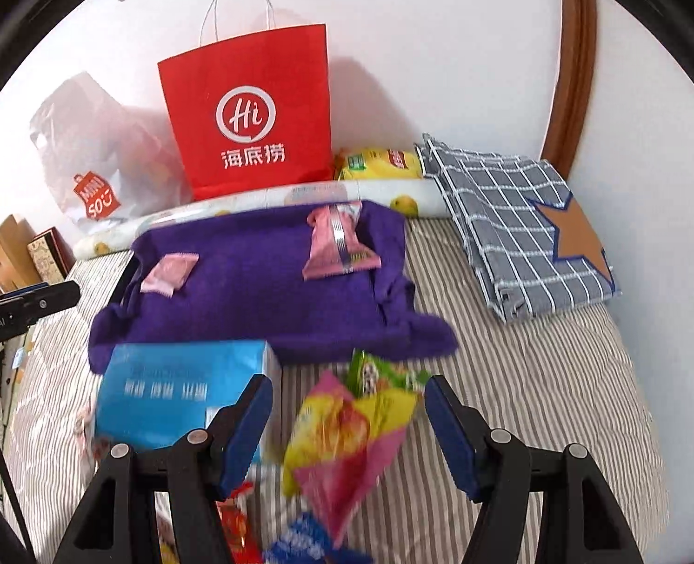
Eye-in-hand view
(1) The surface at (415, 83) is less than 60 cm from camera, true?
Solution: Yes.
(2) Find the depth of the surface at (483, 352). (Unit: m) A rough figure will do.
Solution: Depth: 0.25 m.
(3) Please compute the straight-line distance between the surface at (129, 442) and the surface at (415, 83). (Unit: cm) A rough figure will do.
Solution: I'd say 60 cm.
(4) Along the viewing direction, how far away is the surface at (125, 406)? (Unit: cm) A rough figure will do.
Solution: The depth is 15 cm.
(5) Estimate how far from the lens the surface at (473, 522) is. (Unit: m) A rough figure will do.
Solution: That's 0.14 m.
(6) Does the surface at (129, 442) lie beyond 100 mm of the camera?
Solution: Yes.
